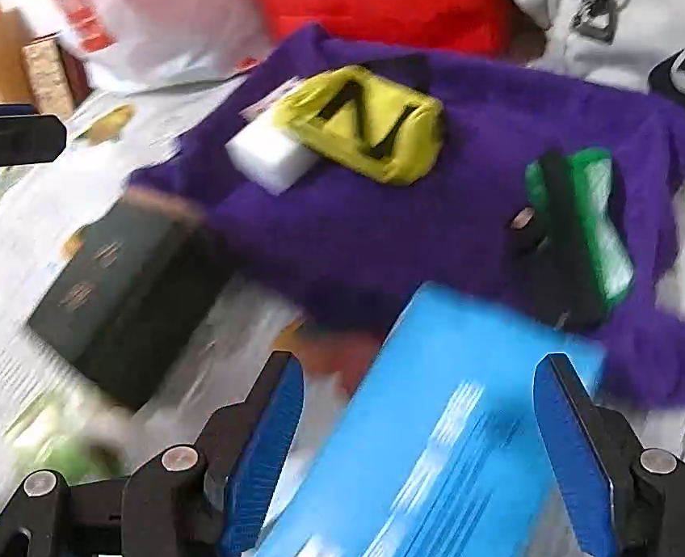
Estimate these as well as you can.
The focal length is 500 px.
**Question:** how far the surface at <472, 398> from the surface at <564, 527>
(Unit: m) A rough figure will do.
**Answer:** 0.09 m

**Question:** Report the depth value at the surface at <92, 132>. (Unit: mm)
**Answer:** 493 mm

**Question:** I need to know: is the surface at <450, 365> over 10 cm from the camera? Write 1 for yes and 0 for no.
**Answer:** 1

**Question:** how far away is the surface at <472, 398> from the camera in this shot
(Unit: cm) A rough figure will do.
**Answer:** 18 cm

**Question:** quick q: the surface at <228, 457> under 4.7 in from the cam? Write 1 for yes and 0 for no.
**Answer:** 1

